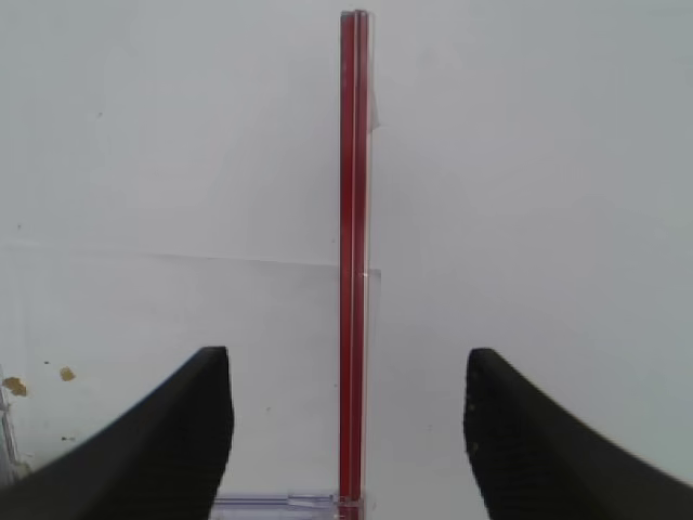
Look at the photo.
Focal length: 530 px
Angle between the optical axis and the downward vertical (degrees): 18
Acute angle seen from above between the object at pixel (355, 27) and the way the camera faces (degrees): 0
